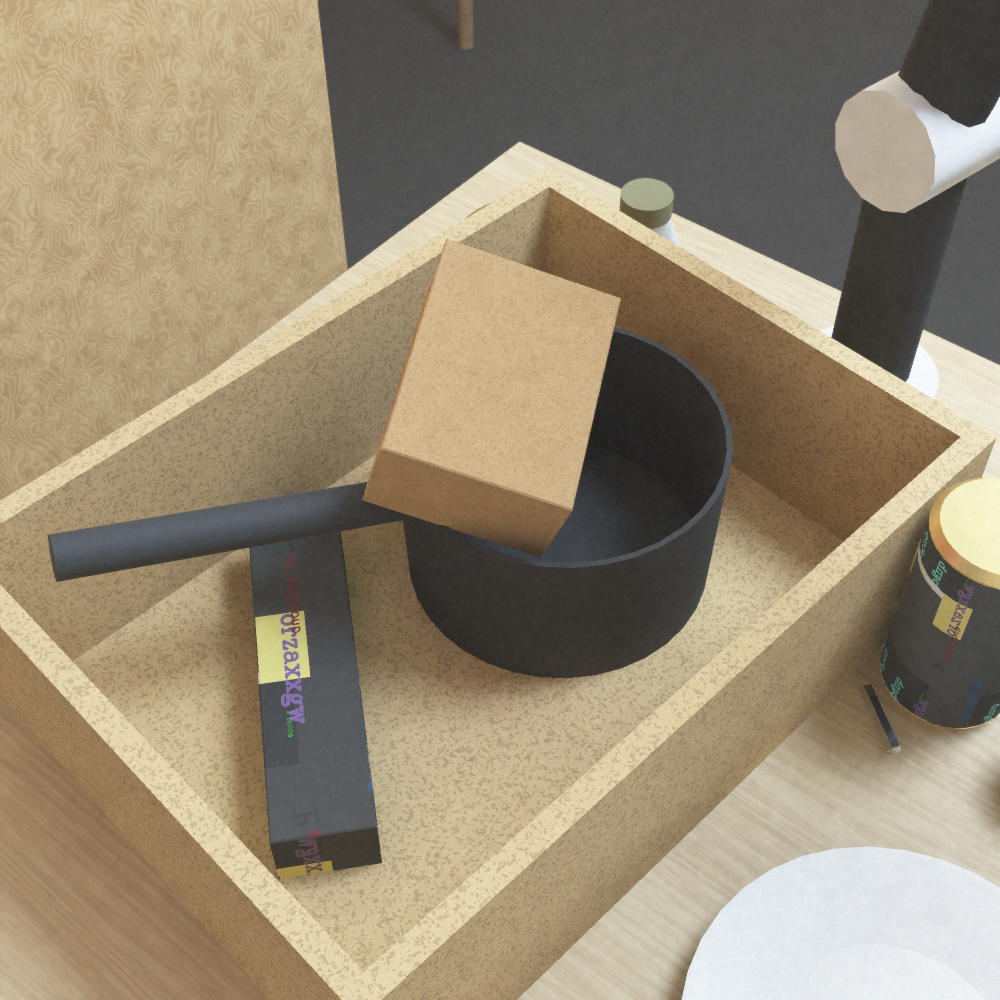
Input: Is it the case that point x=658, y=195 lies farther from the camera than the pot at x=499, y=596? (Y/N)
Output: Y.
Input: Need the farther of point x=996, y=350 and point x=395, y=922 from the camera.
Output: Point x=996, y=350.
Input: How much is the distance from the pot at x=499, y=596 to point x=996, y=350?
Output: About 1467 millimeters.
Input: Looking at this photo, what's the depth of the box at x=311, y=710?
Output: About 676 millimeters.
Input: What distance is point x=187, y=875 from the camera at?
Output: About 604 millimeters.
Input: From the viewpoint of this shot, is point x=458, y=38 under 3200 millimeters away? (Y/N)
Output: Y.
